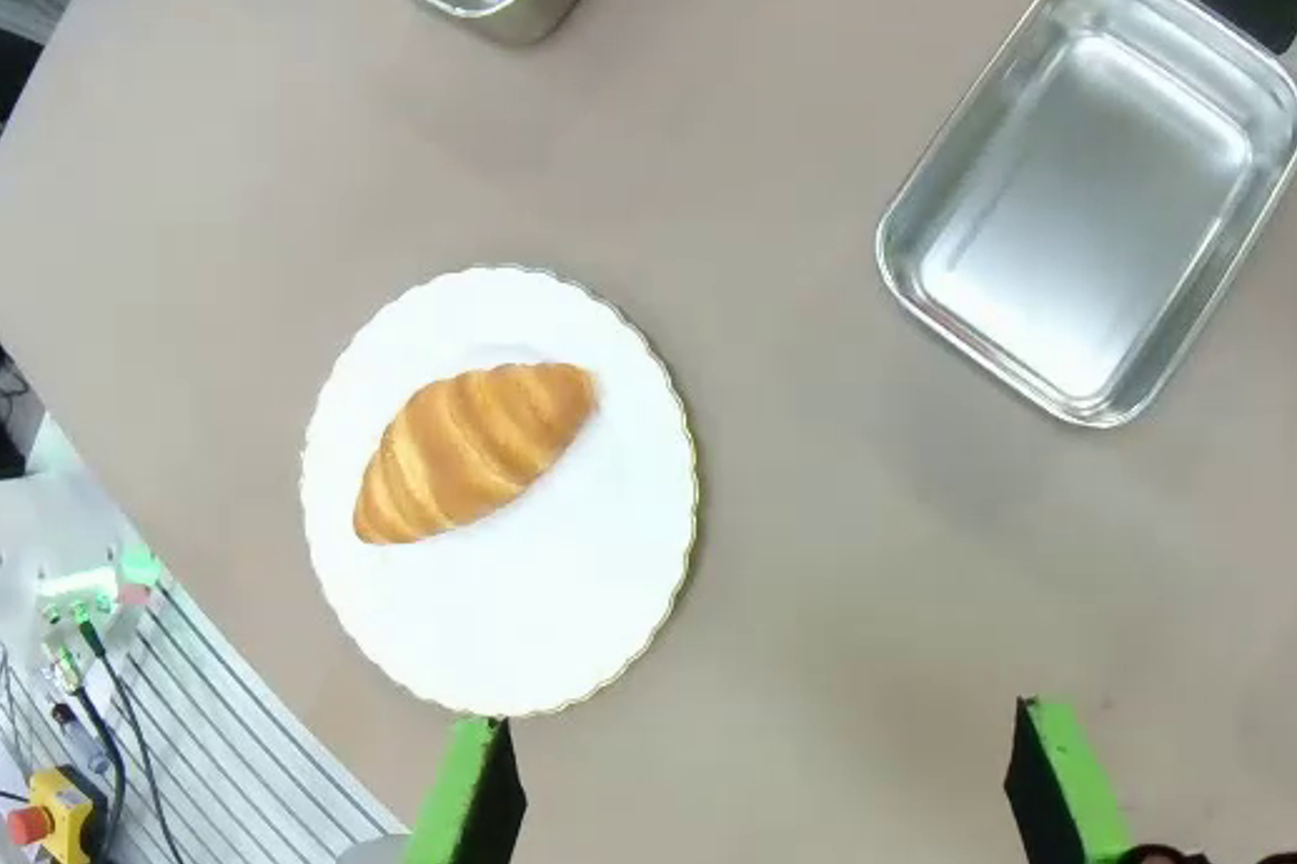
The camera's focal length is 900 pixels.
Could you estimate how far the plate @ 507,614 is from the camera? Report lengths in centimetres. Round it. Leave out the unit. 42
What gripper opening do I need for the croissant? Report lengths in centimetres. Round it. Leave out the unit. 7
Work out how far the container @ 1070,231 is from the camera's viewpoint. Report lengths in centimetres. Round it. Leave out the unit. 37
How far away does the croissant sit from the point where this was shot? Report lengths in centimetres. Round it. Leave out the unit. 41
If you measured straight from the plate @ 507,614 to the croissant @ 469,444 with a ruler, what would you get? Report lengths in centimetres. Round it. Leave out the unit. 8
